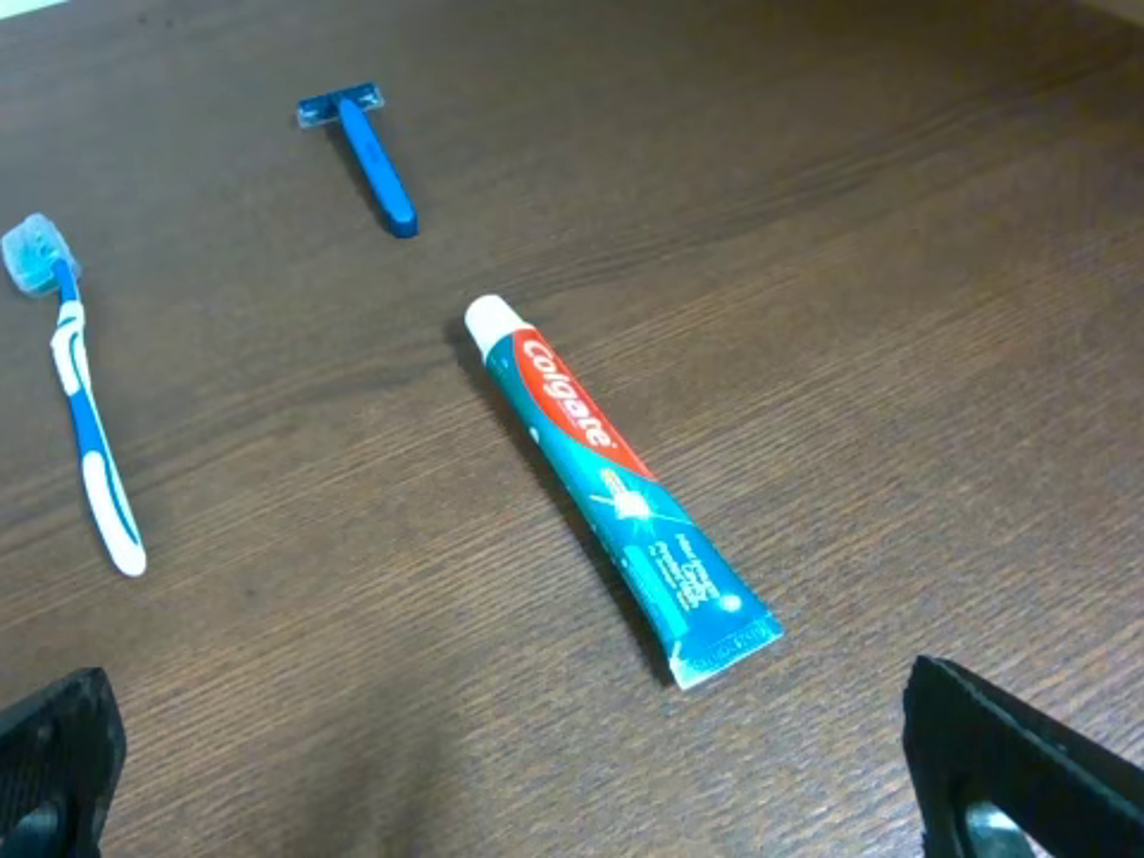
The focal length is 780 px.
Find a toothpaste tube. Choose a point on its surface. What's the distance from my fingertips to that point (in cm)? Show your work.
Where the fingertips would meet: pixel (487, 710), depth ≈ 9.5 cm
Toothpaste tube: pixel (711, 618), depth ≈ 20.9 cm
Forward = object depth − fingertip depth = 20.9 − 9.5 = 11.4 cm
Right of the fingertips ≈ 6.0 cm
Down from the fingertips ≈ 1.7 cm
Straight-line distance = √(forward² + right² + down²) = √(11.4² + 6.0² + 1.7²) = 13.0 cm
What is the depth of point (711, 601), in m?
0.211
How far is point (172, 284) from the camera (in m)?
0.320
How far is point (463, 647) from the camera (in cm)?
21.8
